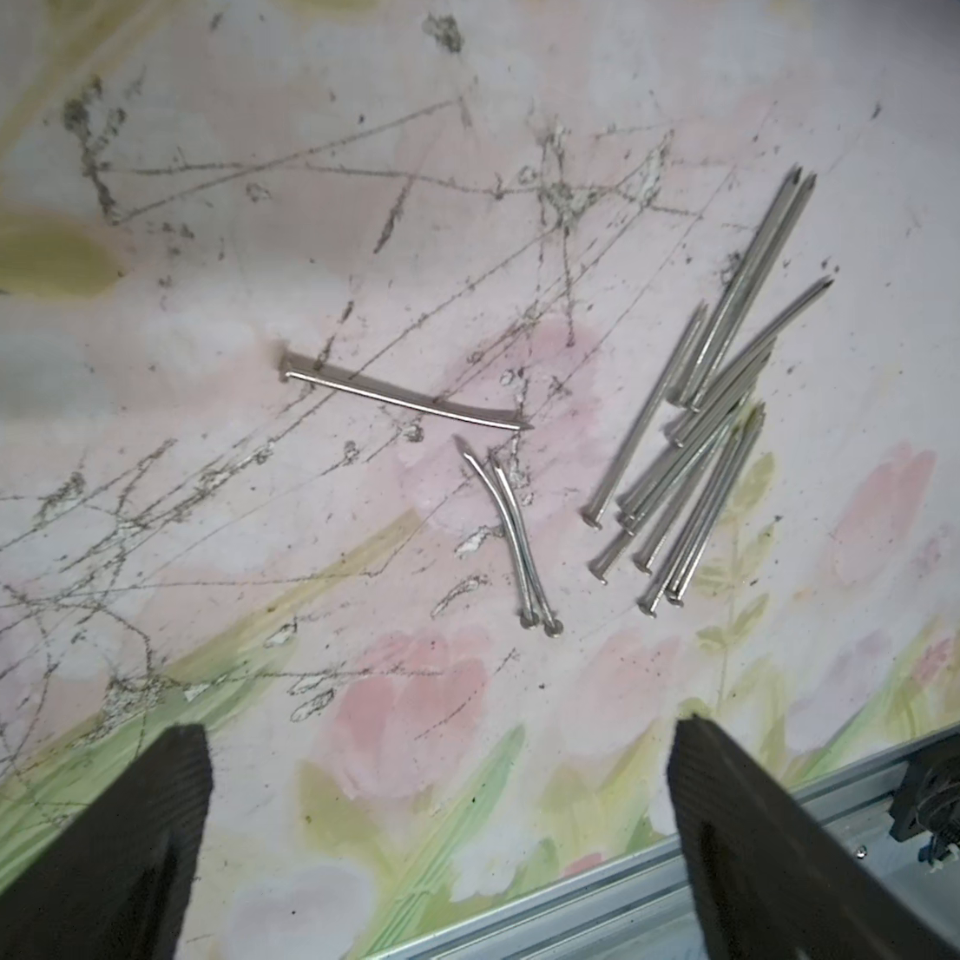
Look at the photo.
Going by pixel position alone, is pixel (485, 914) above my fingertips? no
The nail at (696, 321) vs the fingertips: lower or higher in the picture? higher
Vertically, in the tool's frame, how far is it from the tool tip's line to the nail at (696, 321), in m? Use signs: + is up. 0.033
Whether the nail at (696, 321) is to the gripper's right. yes
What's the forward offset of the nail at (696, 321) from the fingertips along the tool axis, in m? 0.115
